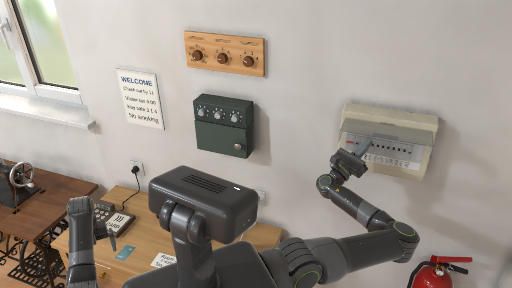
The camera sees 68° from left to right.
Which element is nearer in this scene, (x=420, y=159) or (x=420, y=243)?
(x=420, y=159)

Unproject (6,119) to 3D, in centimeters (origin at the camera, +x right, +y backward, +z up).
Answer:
(-148.7, -224.9, 14.6)

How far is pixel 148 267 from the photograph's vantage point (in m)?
1.653

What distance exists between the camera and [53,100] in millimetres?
2138

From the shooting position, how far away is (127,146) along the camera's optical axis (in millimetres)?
1978

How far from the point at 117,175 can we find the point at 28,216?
47.9cm

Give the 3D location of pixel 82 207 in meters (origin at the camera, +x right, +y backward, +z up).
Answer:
(-0.542, -1.179, -0.198)

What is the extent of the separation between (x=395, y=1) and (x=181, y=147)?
1.134 meters

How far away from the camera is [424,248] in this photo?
161.6 cm

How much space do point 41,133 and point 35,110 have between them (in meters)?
0.176

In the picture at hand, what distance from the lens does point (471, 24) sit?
3.730ft

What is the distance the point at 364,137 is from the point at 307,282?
676 mm

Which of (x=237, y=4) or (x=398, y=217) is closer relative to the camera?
(x=237, y=4)

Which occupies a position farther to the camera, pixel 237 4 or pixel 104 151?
pixel 104 151

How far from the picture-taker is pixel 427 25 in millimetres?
1181

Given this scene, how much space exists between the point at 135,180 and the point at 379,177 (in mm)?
1303

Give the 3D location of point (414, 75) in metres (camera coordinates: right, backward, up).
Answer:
(0.534, -1.272, 0.231)

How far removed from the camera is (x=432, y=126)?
4.135ft

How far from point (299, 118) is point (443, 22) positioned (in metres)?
0.602

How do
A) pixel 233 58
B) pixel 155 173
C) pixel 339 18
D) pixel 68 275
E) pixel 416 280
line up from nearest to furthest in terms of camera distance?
pixel 68 275 → pixel 339 18 → pixel 233 58 → pixel 416 280 → pixel 155 173

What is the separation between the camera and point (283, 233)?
6.177 ft

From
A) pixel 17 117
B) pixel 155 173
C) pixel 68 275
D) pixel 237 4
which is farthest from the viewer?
pixel 17 117

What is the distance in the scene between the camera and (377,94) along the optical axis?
1.351 meters
